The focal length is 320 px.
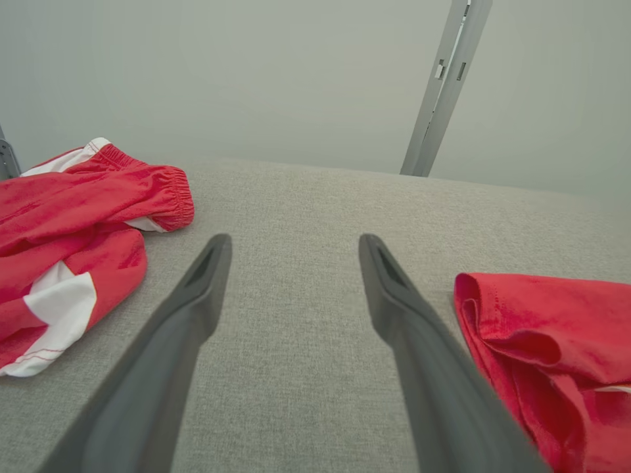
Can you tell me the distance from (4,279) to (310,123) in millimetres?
636

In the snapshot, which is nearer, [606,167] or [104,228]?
[104,228]

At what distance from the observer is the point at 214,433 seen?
16.8 centimetres

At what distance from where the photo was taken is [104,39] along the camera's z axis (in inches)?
23.00

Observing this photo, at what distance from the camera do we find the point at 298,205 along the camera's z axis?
349 millimetres

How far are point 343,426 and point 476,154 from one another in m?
0.77

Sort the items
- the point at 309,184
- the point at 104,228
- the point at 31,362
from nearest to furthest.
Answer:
1. the point at 31,362
2. the point at 104,228
3. the point at 309,184

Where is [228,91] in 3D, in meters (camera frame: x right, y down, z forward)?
(-0.187, -0.313, 0.662)

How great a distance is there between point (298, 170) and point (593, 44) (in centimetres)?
69.2

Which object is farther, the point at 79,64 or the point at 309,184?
the point at 79,64

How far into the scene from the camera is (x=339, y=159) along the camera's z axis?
2.523 ft

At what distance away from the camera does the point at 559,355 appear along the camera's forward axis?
0.20 metres

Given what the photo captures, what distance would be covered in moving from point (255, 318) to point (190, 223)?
0.12 m

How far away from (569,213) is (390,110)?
15.81 inches

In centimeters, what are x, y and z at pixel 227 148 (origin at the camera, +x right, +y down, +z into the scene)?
(-20.9, -20.9, 73.4)

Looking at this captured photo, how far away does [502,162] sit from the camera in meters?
0.80

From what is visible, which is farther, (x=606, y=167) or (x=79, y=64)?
(x=606, y=167)

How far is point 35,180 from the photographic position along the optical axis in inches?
9.72

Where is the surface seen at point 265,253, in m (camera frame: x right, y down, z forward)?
(-0.043, 0.014, 0.276)

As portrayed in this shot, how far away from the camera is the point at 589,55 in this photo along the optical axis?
2.209ft

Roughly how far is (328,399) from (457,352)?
5.58 inches

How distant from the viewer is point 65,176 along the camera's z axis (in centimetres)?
26.3

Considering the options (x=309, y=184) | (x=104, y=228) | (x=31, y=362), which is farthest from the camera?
(x=309, y=184)
